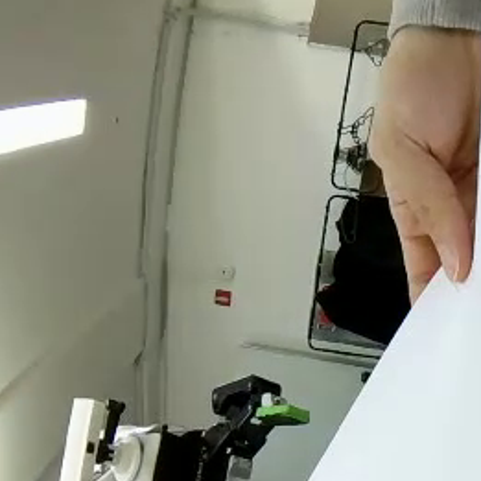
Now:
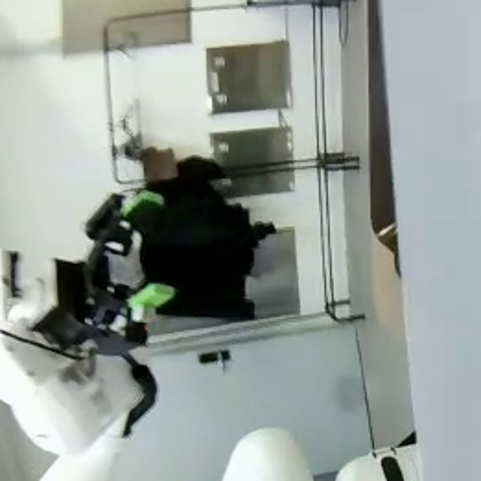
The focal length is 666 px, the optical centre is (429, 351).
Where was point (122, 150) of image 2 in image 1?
[345, 154]
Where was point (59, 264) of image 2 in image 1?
[168, 437]
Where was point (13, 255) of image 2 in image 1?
[113, 411]
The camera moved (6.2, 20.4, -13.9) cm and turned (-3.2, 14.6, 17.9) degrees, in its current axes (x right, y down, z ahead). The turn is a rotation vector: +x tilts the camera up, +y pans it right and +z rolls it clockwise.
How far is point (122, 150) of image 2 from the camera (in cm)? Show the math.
In image 1: (345, 154)
Lens distortion: too large to triangulate
Depth by eye ~ 370.1 cm
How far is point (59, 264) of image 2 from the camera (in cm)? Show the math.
In image 1: (168, 437)
Lens distortion: too large to triangulate
Depth by eye ~ 56.8 cm
